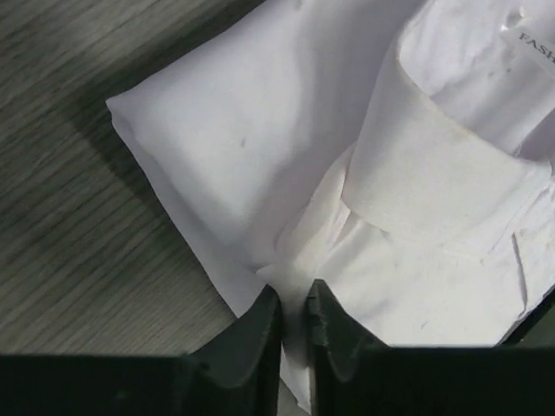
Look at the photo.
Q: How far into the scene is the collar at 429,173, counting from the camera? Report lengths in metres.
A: 0.159 m
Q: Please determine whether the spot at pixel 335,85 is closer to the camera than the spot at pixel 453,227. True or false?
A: true
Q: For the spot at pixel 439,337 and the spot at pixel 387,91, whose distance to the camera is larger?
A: the spot at pixel 439,337
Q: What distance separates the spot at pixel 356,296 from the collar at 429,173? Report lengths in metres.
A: 0.056 m
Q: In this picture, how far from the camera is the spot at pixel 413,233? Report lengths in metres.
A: 0.174 m
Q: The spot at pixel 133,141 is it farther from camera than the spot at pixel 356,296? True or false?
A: false
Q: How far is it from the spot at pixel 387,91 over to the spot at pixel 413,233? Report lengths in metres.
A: 0.061 m
